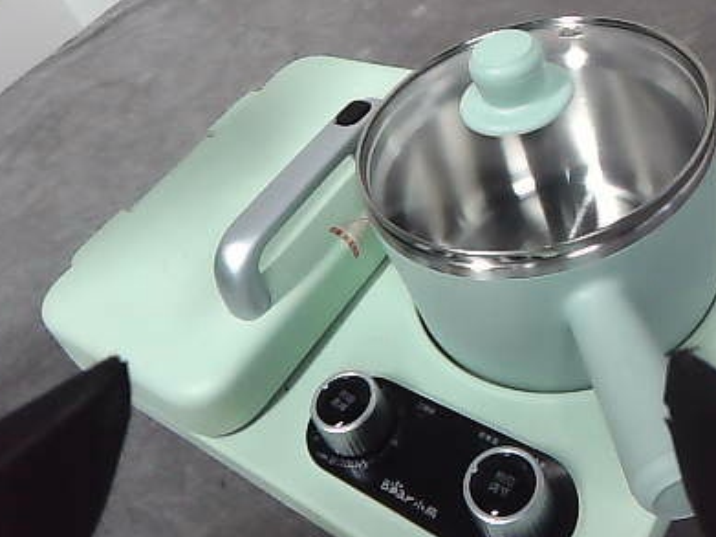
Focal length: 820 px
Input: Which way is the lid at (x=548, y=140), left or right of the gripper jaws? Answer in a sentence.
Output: For alignment with the lid at (x=548, y=140), the direction of travel is right.
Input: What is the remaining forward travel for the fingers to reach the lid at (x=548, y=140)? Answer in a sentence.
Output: In the gripper's forward direction, the gap from the tips to the lid at (x=548, y=140) measures 0.230 m.
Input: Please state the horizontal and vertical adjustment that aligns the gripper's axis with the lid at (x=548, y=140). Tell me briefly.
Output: Go 0.064 m right and 0.038 m down.
